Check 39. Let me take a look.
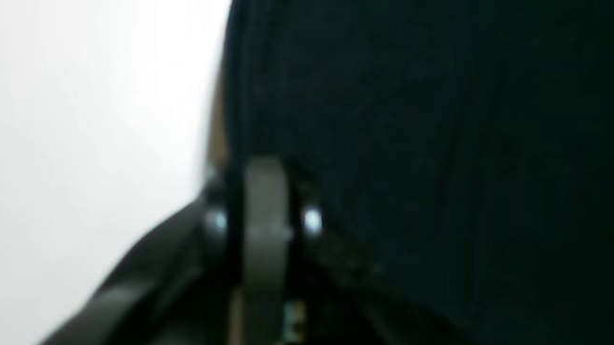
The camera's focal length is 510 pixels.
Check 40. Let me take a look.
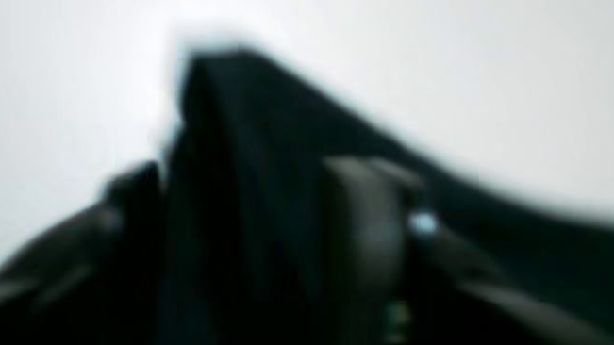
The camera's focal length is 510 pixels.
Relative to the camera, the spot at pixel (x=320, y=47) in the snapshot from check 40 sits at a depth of 17.7 cm.
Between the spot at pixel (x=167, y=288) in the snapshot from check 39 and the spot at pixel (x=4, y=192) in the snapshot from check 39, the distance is 6.3 cm.
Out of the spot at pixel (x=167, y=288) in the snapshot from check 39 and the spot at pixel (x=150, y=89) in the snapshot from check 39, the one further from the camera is the spot at pixel (x=150, y=89) in the snapshot from check 39.
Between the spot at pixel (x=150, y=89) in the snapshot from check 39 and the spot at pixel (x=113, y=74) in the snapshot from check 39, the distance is 1.0 cm.
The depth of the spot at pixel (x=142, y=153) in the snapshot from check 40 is 15.0 cm.
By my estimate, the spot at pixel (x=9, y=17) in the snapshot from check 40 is 14.8 cm from the camera.
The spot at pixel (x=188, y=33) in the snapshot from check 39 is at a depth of 13.5 cm.
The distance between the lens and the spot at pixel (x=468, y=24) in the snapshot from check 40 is 19.7 cm.
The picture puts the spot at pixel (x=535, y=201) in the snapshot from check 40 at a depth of 18.1 cm.
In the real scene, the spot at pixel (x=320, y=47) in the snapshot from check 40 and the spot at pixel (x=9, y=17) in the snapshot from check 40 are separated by 9.7 cm, point to point.
